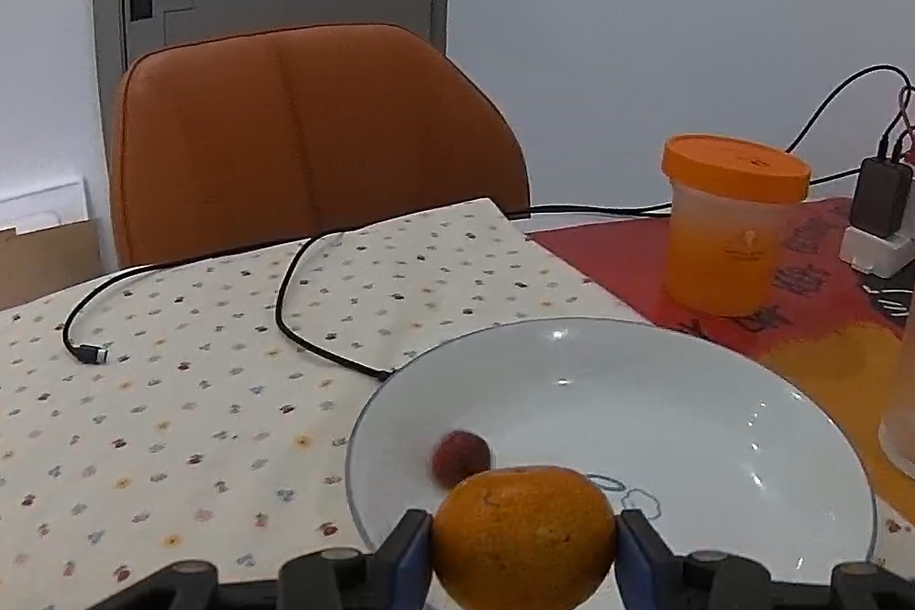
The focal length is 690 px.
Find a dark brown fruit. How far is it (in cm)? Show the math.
Pixel: (460, 452)
Opposite edges: (432, 470), (486, 442)
Apparent span = √((486 − 432)² + (470 − 442)²) = 61 px
Physical span ≈ 2.4 cm
Distance from the camera = focal length × physical span / apparent span = 690 × 2.4 / 61 = 27.1 cm
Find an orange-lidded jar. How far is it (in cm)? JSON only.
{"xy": [730, 187], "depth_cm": 39.4}
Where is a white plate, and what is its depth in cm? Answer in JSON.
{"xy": [695, 436], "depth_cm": 31.1}
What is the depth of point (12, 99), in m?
1.11
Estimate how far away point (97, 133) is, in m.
1.28
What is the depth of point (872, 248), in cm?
54.0
